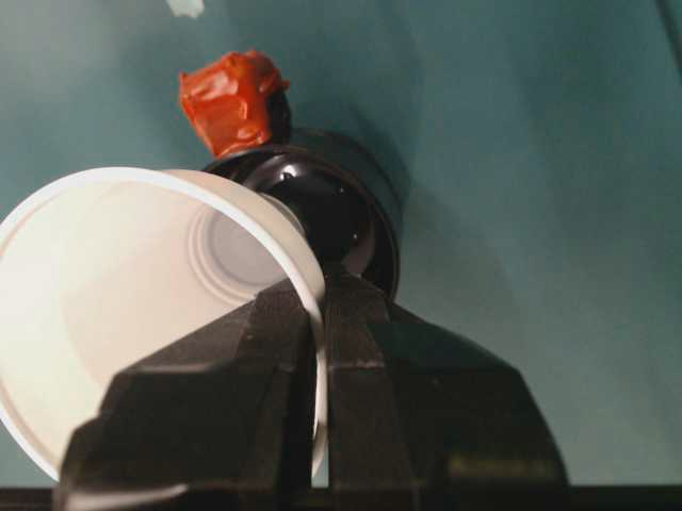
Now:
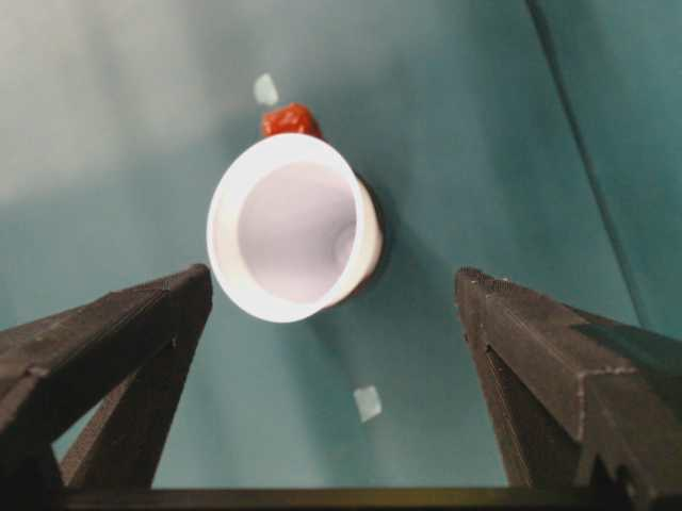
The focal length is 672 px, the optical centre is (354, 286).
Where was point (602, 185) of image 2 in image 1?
out of view
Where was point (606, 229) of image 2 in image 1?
out of view
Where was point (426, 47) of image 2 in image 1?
out of view
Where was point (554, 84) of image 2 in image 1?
out of view
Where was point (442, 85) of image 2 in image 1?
out of view
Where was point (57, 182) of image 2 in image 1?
out of view
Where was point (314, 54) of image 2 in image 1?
out of view
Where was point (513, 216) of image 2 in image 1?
[577, 162]
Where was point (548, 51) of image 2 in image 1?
out of view
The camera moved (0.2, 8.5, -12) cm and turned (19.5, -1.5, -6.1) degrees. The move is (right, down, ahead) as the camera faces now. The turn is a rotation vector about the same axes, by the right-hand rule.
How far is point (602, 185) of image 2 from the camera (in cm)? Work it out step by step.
In image 1: out of view, so can't triangulate
Estimated depth ≈ 35.5 cm
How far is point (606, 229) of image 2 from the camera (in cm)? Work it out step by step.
In image 1: out of view, so can't triangulate
Estimated depth ≈ 35.4 cm
